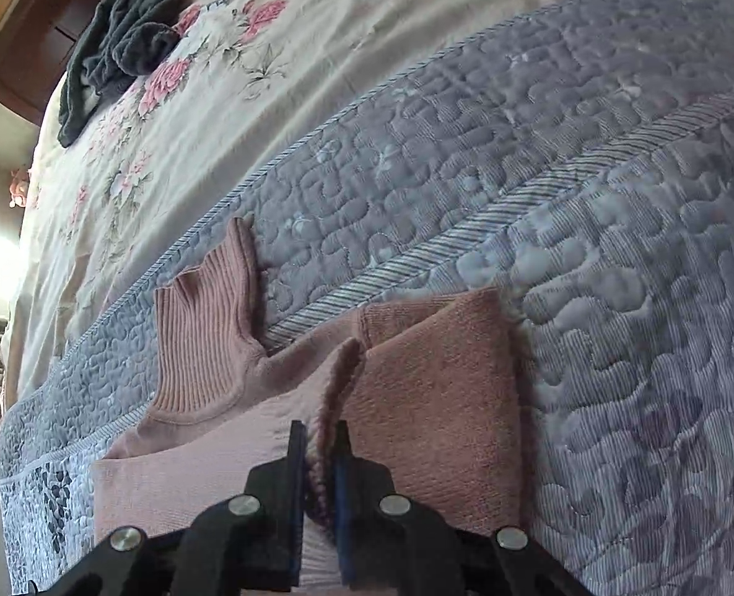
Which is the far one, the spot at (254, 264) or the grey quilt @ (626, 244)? spot at (254, 264)
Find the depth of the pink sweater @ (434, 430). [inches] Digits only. 6.6
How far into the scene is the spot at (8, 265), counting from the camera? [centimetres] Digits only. 116.2
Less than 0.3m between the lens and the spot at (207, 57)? no
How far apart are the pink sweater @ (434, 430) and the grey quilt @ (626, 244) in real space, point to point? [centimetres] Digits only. 13.1
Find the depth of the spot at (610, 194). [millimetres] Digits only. 163
